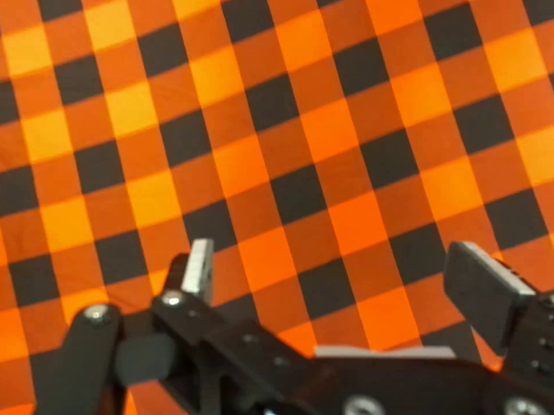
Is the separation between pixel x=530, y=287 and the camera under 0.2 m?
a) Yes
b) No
a
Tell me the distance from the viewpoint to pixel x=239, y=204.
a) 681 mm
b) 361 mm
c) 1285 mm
b
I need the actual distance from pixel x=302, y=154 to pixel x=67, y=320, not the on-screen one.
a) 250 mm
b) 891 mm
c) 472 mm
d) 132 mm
a
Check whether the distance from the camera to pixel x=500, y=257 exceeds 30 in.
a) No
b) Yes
a
